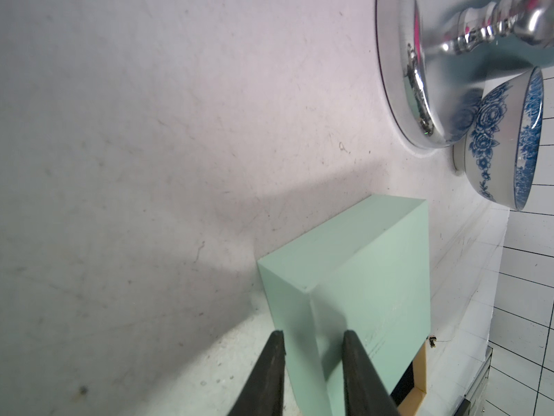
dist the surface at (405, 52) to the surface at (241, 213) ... 5.1 in
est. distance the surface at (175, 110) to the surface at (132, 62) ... 0.6 in
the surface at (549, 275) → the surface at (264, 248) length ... 27.7 in
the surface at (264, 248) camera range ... 4.2 in
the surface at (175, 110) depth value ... 3.2 in
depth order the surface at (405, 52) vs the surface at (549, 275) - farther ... the surface at (549, 275)
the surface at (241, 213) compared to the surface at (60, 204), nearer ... the surface at (60, 204)
